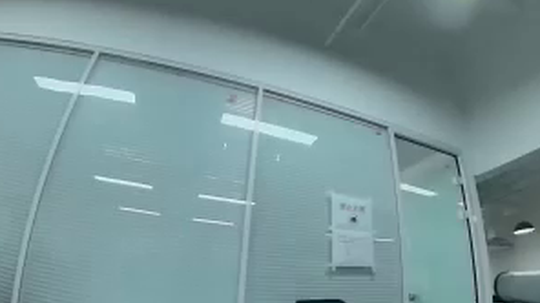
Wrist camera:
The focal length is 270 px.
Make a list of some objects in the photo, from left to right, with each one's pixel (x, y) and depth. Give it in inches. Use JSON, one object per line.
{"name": "white paper sign", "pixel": [349, 249], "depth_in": 70.1}
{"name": "white paper sign", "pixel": [354, 214], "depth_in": 74.5}

